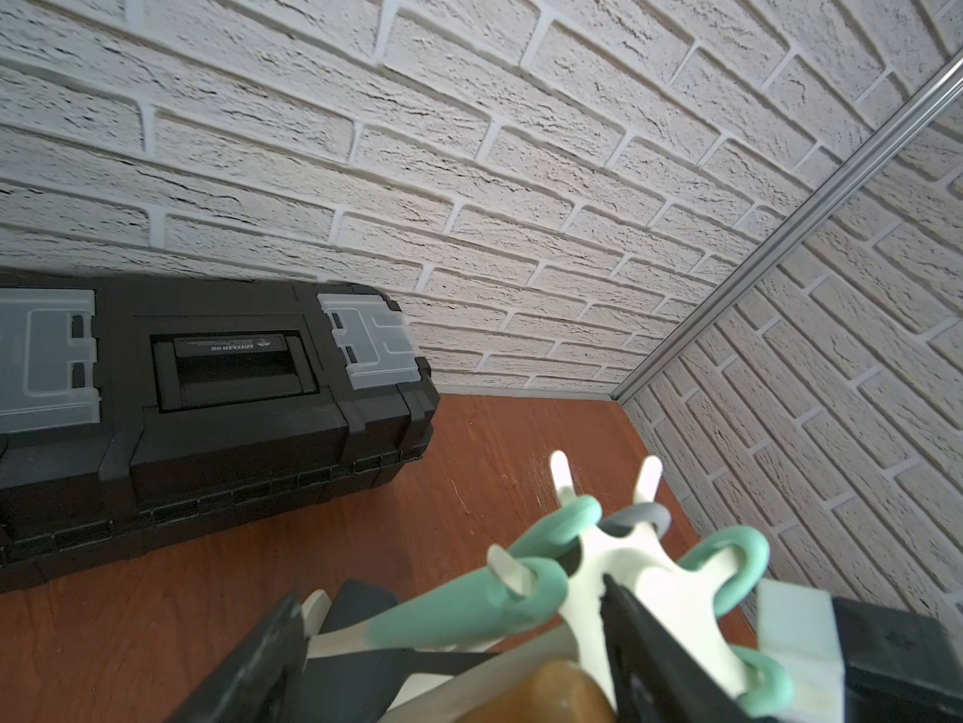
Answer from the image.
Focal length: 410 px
The left/right displacement of the black toolbox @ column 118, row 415 relative to the tool tip is 25.0cm to the left.
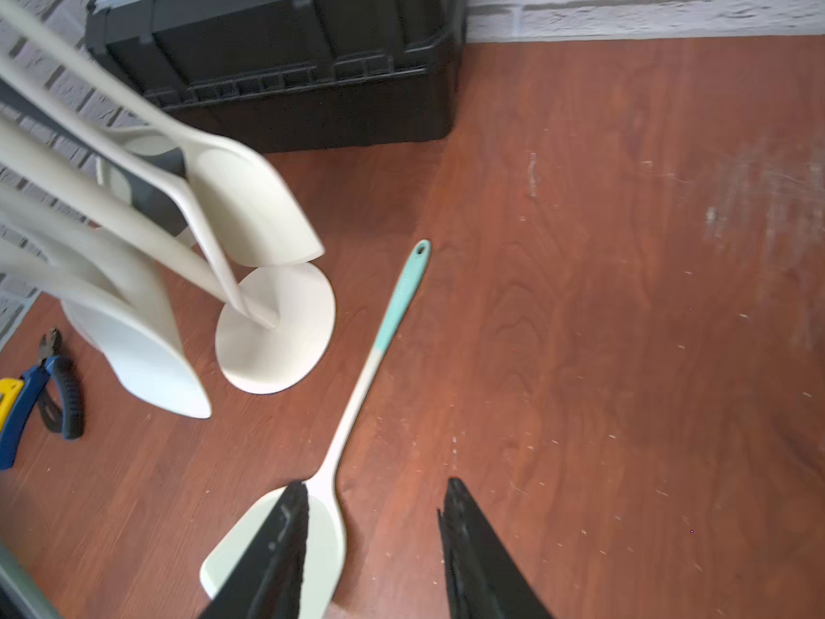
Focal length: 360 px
The left/right displacement of the black toolbox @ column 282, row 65 relative to the tool tip is 9.6cm to the left.
